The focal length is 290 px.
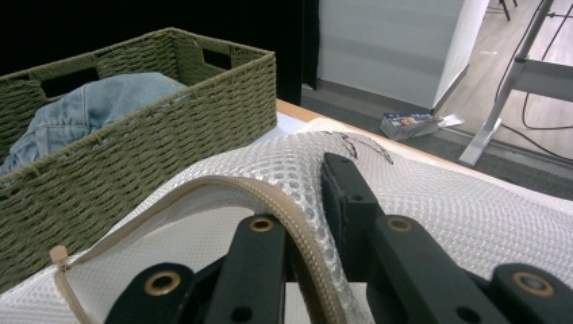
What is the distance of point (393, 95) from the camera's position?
1.588 meters

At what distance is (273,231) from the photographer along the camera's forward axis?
71 millimetres

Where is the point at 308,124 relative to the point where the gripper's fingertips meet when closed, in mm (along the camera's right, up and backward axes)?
(26, 63, -340)

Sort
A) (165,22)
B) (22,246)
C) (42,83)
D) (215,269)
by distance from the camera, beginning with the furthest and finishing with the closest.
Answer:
1. (165,22)
2. (42,83)
3. (22,246)
4. (215,269)

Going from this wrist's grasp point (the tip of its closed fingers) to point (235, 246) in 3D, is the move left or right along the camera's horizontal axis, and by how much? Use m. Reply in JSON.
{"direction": "left", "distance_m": 0.020}

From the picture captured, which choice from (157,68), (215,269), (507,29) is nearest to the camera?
(215,269)

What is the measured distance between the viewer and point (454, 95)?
5.766 ft

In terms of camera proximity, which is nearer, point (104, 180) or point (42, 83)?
point (104, 180)

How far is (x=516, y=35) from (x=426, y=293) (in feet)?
10.696

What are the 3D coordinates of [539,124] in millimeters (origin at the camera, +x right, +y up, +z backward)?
(1330, 193, -1527)

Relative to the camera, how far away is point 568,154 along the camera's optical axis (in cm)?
135.0

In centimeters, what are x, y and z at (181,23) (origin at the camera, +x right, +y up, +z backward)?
(-34.8, 46.1, -97.5)

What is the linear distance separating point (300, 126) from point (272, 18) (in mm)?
879

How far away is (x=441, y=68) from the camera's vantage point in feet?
4.539

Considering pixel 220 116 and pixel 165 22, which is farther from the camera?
pixel 165 22

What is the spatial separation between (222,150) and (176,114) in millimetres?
89

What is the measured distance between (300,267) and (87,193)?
10.81 inches

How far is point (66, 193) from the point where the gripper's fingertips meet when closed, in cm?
25.2

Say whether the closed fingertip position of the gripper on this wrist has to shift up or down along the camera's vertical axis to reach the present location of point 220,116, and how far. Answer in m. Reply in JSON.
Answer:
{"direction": "up", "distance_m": 0.063}

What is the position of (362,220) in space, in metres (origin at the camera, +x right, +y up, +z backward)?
(0.021, -0.016, -0.078)

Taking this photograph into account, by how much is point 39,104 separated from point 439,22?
145.1 cm

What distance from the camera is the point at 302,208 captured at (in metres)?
0.083

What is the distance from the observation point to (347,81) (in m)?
1.708

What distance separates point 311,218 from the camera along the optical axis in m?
0.082

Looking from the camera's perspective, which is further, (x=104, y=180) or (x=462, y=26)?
(x=462, y=26)

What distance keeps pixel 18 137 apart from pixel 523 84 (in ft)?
5.490

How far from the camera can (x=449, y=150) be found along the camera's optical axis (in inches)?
54.85
